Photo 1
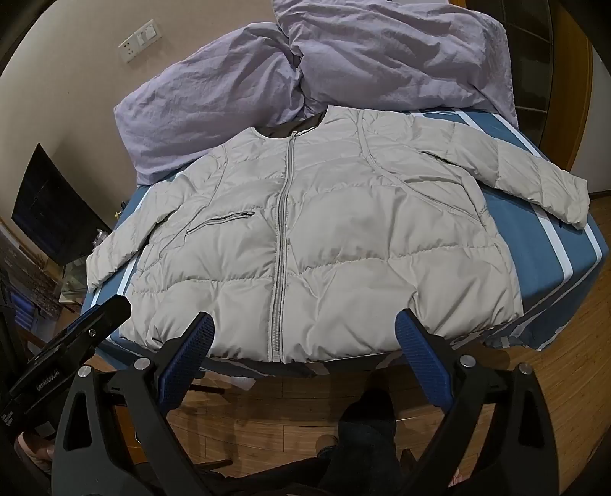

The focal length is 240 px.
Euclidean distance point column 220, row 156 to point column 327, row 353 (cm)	50.5
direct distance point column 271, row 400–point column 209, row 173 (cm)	88.6
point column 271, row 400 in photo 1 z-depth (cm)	83.6
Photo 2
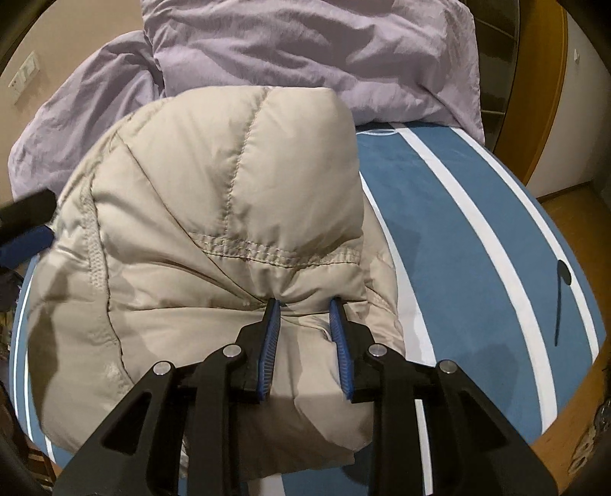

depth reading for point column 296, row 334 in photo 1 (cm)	21.0
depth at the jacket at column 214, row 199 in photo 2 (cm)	9.6
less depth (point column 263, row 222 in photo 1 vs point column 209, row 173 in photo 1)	point column 263, row 222 in photo 1
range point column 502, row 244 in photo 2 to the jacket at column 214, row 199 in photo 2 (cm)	28.5
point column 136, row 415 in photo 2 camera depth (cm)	4.1
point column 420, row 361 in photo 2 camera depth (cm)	15.1
